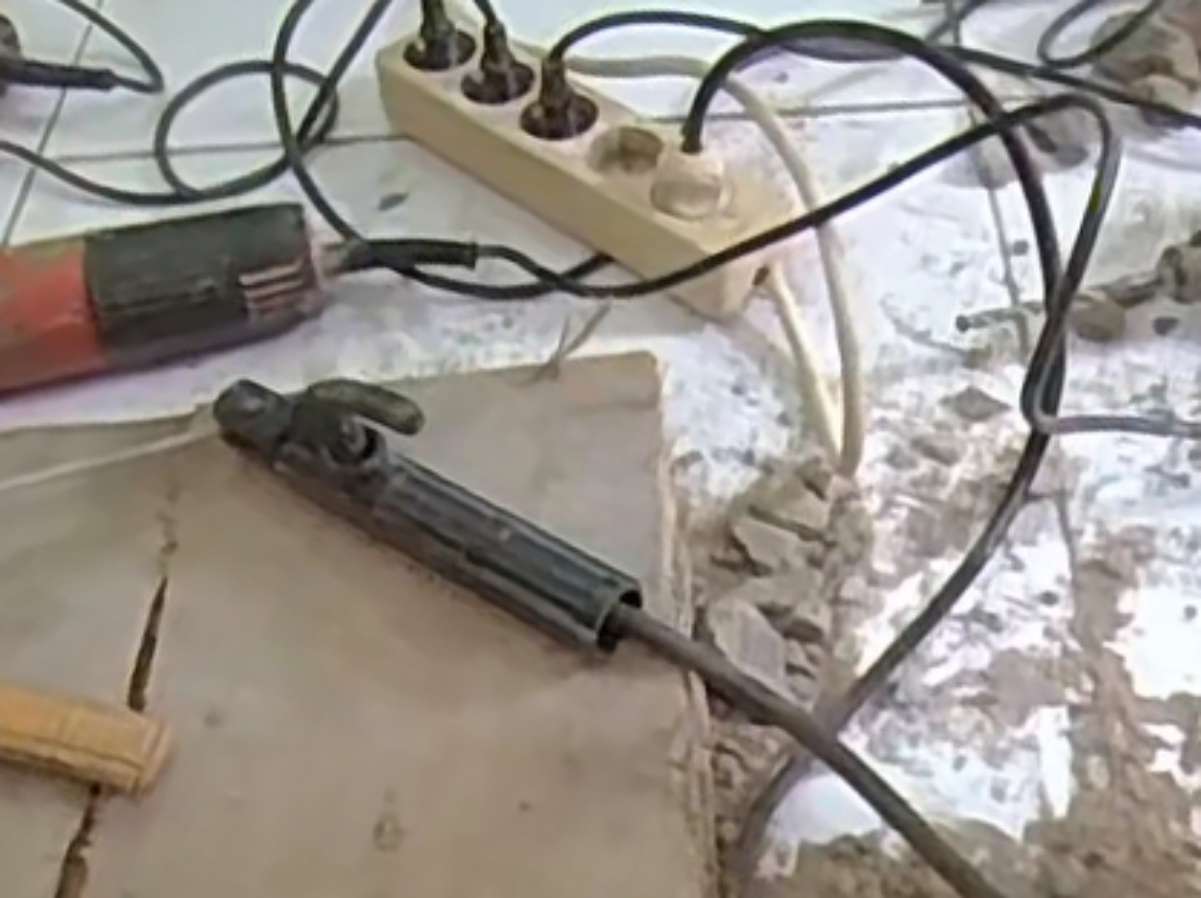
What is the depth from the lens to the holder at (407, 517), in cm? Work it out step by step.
Opposite edges: (239, 382), (634, 628)
True span parallel to the image plane ≈ 17.5 cm
Span in the image = √((634 − 239)² + (628 − 382)²) = 465 px
Focal length ≈ 1610 px
Distance from the camera = focal length × true span / span in the image = 1610 × 17.5 / 465 = 60.6 cm
